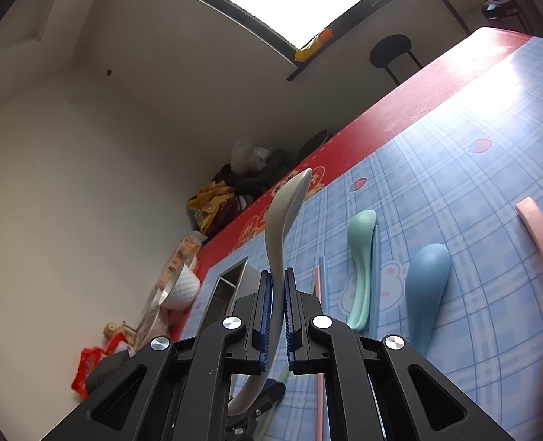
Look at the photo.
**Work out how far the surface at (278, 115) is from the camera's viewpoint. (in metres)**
1.174 m

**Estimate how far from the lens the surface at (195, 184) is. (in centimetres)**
130.3 cm

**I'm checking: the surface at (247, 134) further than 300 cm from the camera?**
no

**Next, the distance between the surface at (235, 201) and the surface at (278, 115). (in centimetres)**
55.0 cm

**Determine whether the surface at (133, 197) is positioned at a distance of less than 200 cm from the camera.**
yes

